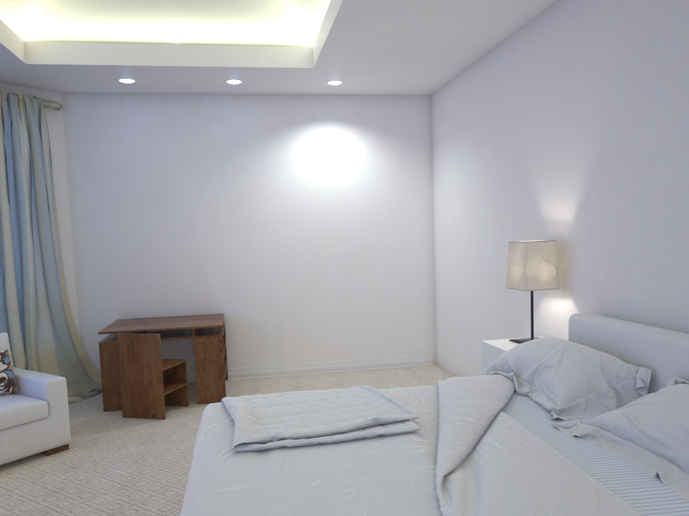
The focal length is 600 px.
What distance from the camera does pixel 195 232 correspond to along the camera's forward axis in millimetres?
5220

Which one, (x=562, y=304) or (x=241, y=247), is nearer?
(x=562, y=304)

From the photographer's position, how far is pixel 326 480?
173 centimetres

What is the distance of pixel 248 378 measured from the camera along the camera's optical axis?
531 cm

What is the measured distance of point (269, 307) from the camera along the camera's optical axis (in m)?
5.35

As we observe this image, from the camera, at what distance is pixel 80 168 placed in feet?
16.5

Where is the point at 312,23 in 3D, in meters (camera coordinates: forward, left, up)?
(4.44, 0.24, 1.71)

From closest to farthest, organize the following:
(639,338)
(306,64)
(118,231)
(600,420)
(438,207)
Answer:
1. (600,420)
2. (639,338)
3. (306,64)
4. (118,231)
5. (438,207)

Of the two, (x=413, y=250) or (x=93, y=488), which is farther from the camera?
(x=413, y=250)

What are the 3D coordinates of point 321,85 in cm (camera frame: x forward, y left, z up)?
(503, 19, 143)

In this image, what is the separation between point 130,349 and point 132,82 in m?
2.08

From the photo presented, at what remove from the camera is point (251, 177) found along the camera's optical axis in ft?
17.4

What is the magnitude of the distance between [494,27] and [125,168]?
124 inches

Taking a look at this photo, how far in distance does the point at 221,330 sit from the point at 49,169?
188 cm

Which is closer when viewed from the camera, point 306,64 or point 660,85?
point 660,85

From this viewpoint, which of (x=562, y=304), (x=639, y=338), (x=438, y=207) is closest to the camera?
(x=639, y=338)

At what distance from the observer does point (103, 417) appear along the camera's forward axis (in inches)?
167

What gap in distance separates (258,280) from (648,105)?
11.5 feet

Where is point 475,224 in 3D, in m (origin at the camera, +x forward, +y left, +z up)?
(4.61, -1.01, 0.26)

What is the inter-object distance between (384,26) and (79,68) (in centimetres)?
222

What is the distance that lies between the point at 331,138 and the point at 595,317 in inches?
125

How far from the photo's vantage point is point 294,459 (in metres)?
1.92

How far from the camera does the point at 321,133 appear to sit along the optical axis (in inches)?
212
